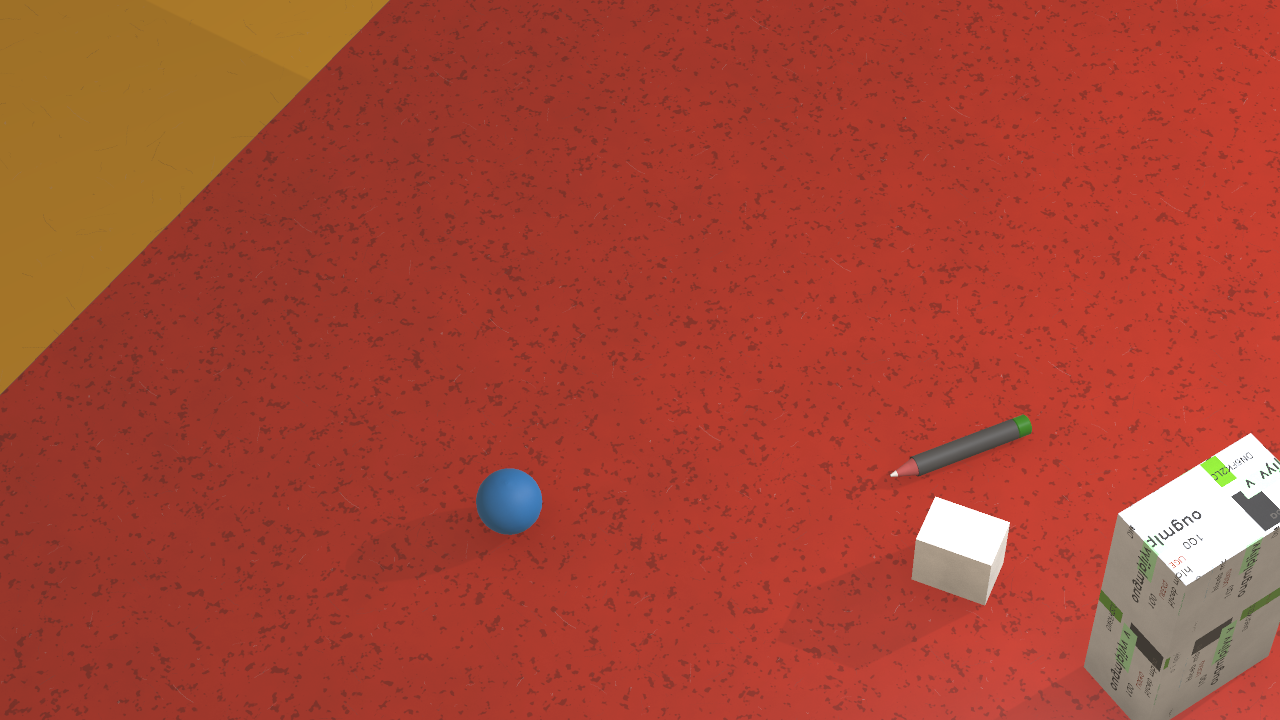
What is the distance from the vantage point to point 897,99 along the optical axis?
187.5 centimetres

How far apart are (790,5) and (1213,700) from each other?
654mm

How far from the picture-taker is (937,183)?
71.83 inches

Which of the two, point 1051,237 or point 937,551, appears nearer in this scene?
point 937,551

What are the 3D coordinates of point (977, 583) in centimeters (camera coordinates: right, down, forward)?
(21.2, 14.0, 159.4)

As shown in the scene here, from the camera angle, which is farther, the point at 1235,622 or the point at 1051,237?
the point at 1051,237

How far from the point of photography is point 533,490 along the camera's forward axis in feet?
5.345

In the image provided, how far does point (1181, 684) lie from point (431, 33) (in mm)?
771

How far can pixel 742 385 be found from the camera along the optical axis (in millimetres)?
1719

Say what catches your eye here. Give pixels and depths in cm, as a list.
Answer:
- box [1191, 585]: 141.8 cm
- block [960, 550]: 157.9 cm

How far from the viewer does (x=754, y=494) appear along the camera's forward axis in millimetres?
1665

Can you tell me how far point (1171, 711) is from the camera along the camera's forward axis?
1547 millimetres

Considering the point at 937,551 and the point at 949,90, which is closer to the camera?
the point at 937,551

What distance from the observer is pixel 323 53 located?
2.868 m

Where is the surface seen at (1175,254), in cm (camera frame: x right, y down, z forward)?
(37.5, -7.4, 177.9)

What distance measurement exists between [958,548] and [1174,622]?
0.571ft

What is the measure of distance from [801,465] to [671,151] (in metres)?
0.293

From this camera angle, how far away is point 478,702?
1576 mm
